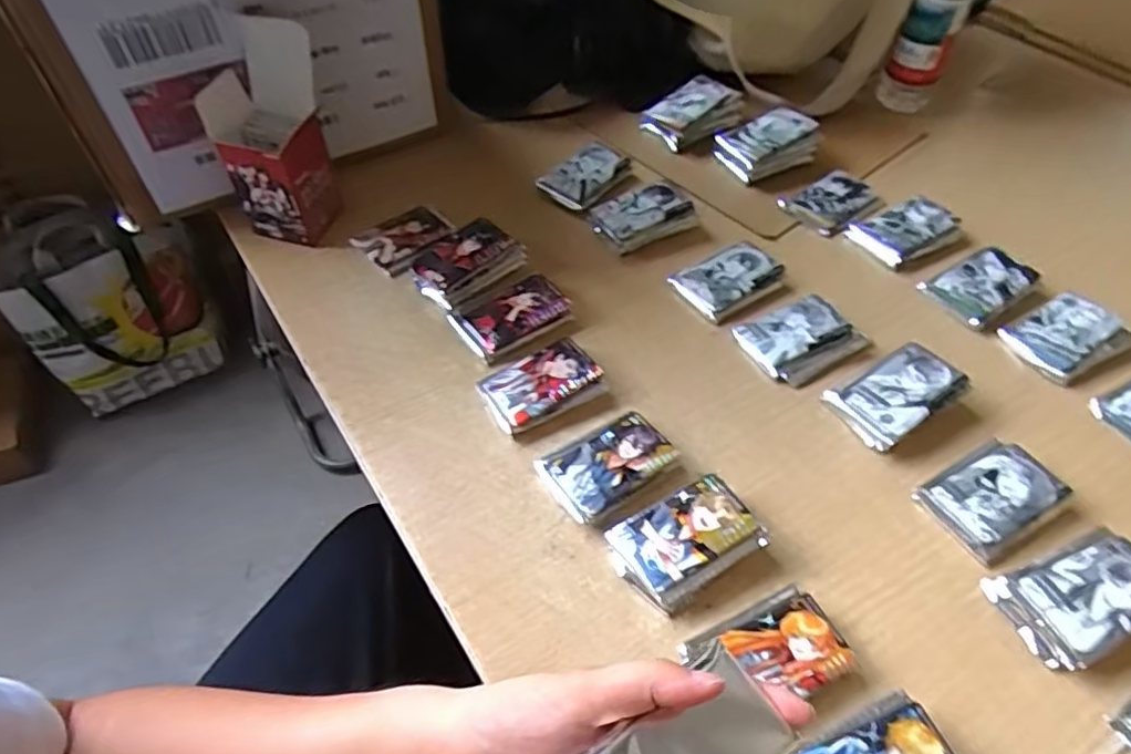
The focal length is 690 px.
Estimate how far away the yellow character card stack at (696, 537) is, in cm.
46.1
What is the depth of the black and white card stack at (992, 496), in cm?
48.9
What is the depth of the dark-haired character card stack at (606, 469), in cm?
49.8
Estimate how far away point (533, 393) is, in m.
0.53
